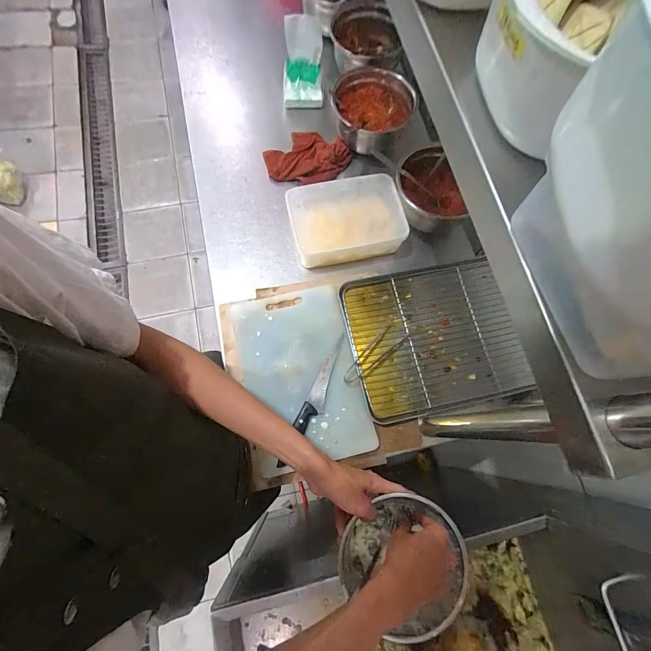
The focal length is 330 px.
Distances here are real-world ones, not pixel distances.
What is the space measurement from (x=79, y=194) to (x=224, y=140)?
4.959ft

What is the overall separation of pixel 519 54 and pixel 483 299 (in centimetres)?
53.6

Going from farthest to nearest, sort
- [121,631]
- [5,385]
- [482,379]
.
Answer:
[482,379], [121,631], [5,385]

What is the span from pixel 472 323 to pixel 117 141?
2.357 metres

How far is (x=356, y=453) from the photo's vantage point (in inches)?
24.10

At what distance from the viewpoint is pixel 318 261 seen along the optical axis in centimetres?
73.6

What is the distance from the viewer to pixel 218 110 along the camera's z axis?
89.7 cm

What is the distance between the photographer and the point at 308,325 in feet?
2.262

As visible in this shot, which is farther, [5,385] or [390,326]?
[390,326]

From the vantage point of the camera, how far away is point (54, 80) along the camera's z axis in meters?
1.961

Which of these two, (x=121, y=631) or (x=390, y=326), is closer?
(x=121, y=631)

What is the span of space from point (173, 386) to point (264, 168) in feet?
2.069

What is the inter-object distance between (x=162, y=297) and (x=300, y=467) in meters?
1.526

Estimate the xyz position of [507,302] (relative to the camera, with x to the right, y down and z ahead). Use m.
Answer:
(0.401, -0.048, 0.735)

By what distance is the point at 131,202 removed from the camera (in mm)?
1832

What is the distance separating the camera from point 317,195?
2.371 feet

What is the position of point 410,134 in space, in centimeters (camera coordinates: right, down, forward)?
(17.9, -39.8, 72.0)

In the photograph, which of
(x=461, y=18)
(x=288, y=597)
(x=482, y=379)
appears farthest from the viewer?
(x=482, y=379)

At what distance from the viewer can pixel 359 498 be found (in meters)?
0.416

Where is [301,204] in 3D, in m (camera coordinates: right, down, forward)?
(-0.051, -0.257, 0.725)

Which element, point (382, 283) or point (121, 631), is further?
point (382, 283)

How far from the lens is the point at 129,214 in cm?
180.1

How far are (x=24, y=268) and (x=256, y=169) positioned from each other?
0.676m
